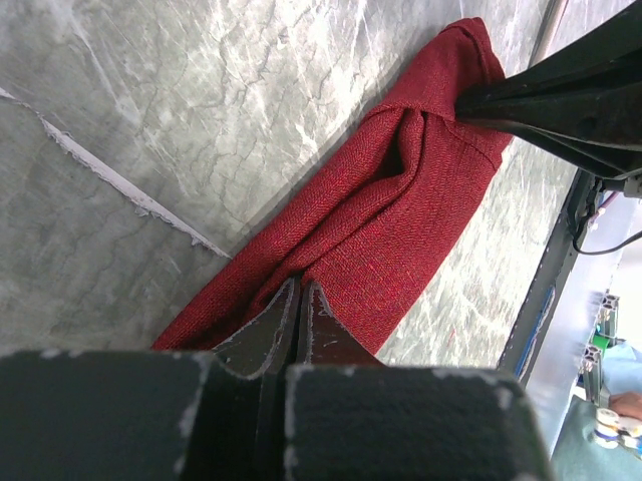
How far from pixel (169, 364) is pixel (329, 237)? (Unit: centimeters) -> Roughly 11.7 cm
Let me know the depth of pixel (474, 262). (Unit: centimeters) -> Roughly 28.6 cm
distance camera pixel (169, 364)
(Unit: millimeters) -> Roughly 34 mm
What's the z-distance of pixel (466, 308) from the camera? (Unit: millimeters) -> Roughly 294 mm
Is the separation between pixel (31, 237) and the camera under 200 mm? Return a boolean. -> True
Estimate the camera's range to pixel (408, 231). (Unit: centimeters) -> Roughly 17.2 cm
